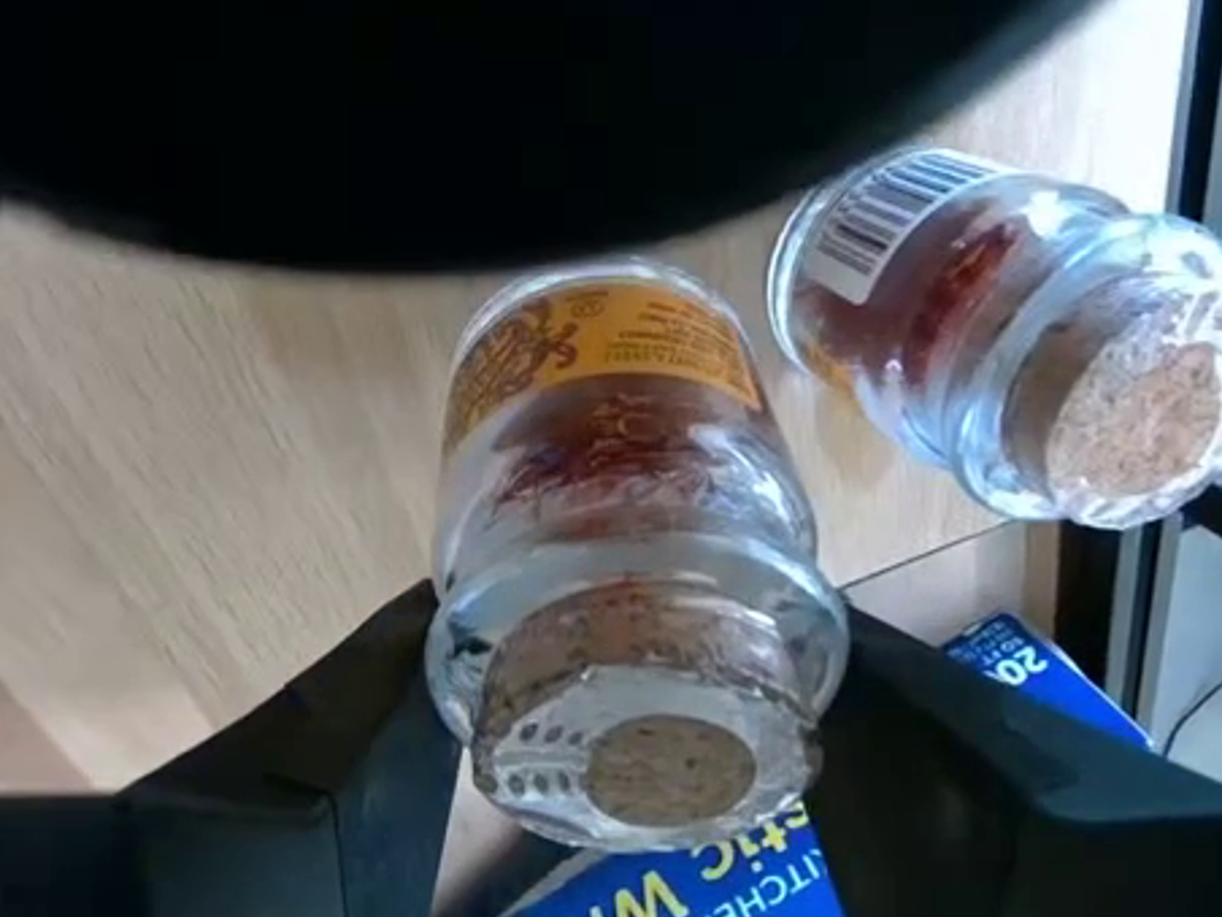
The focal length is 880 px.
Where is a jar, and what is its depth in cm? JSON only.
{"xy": [639, 626], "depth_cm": 6.9}
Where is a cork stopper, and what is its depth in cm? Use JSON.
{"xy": [644, 747], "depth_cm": 7.2}
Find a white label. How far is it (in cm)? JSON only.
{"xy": [890, 201], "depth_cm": 12.8}
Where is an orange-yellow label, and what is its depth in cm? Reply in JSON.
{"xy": [596, 328], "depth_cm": 9.7}
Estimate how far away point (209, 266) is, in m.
0.125
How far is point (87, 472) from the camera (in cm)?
13.5
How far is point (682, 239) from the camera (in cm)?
14.0
